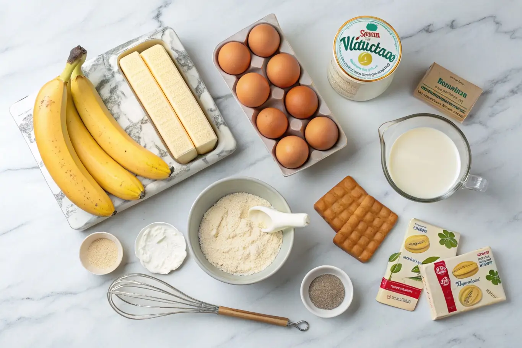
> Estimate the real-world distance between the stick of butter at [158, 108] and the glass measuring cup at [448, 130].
Roughly 379 mm
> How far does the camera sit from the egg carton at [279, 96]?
Roughly 732 mm
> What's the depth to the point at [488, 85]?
Roughly 784 mm
